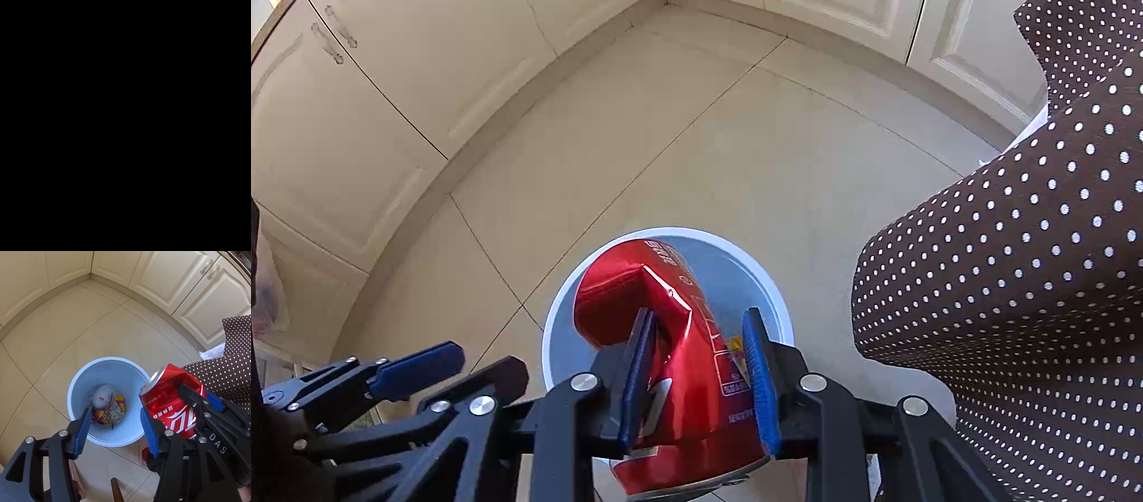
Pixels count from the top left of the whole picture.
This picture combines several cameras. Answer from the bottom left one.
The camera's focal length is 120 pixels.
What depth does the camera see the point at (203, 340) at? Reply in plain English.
Measured from the camera, the point at (203, 340) is 0.75 m away.
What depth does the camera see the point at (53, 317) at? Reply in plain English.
Measured from the camera, the point at (53, 317) is 0.59 m away.
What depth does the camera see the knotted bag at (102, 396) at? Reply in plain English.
Measured from the camera, the knotted bag at (102, 396) is 0.48 m away.
